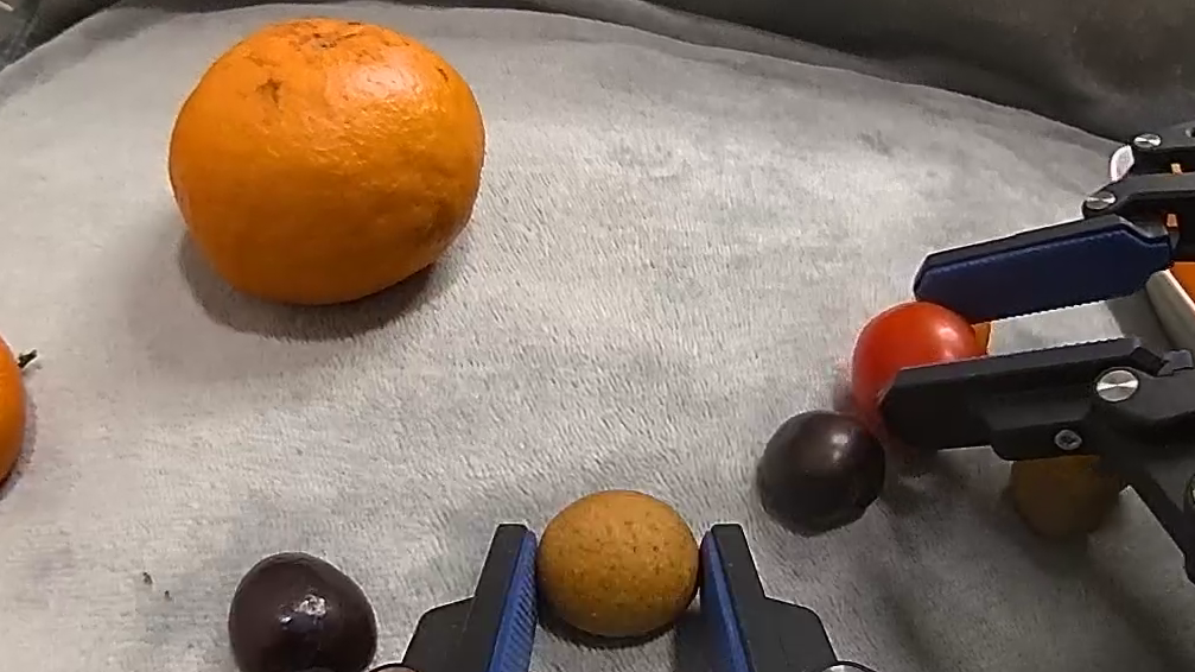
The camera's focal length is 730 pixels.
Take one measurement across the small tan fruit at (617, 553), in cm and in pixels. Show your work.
Actual size: about 2.6 cm
Endpoints: (617, 490), (617, 644)
Size in pixels = 644 - 490 = 154 px
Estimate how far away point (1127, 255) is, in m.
0.124
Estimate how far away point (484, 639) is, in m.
0.089
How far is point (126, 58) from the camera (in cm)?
20.2
